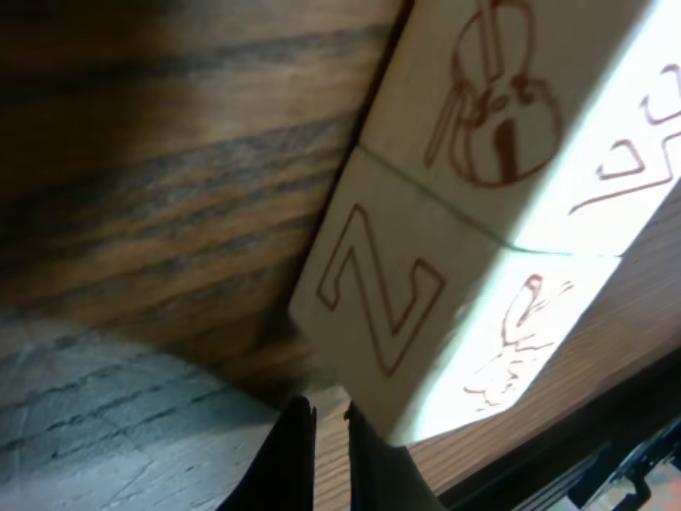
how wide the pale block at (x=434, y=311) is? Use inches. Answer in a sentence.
The real width of the pale block at (x=434, y=311) is roughly 1.5 in.

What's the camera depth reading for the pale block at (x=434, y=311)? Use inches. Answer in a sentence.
The range from the camera to the pale block at (x=434, y=311) is 2.2 in.

